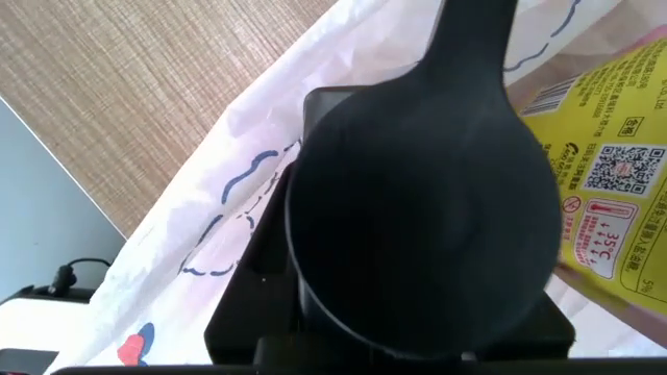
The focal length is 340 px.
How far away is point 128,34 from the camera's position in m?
0.182

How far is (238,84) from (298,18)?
5.2cm

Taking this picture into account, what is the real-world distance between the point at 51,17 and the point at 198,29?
7.4cm

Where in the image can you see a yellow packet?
[615, 198]

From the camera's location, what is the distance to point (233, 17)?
0.620ft

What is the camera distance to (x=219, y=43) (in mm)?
188

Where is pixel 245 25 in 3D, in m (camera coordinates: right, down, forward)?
(-0.049, -0.090, 0.190)

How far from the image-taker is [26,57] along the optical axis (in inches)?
6.92

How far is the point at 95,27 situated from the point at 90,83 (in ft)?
0.099

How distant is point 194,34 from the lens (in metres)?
0.186

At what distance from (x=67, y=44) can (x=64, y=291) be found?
73.9 cm

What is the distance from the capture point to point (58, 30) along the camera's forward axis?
0.178 meters

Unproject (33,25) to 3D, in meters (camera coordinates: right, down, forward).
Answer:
(-0.156, -0.084, 0.176)

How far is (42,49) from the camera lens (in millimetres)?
177

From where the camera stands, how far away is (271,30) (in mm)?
192
